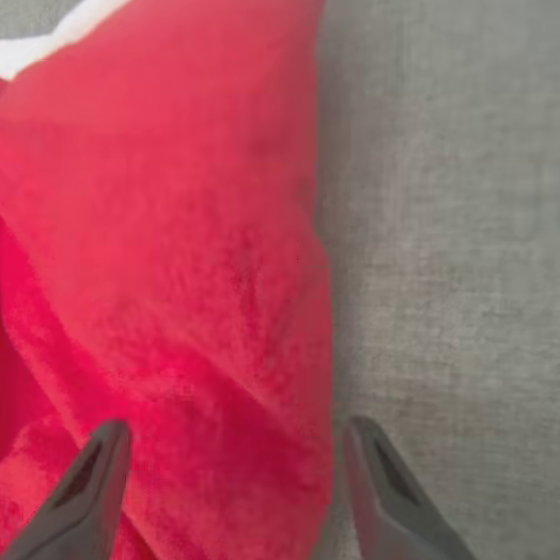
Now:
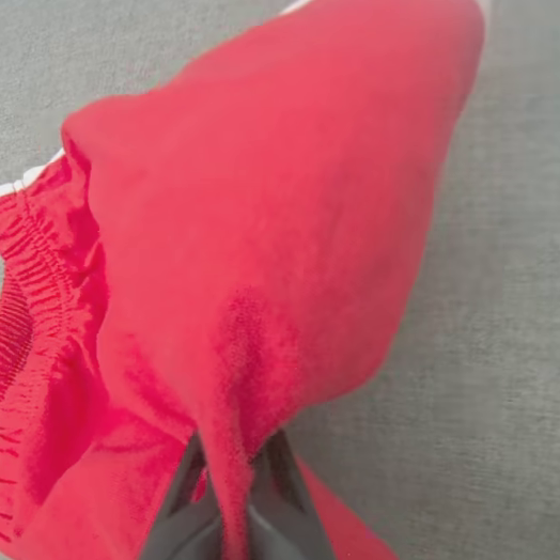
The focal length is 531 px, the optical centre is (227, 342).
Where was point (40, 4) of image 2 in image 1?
out of view
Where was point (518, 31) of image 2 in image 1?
out of view
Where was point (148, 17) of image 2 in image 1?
out of view
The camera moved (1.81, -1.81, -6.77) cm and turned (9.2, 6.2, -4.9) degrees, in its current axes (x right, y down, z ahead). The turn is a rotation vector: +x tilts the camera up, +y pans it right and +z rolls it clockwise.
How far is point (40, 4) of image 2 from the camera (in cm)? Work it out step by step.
Match in image 1: out of view, so can't triangulate
Estimated depth ≈ 29.5 cm
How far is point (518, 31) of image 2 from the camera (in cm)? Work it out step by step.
Match in image 1: out of view, so can't triangulate
Estimated depth ≈ 16.1 cm
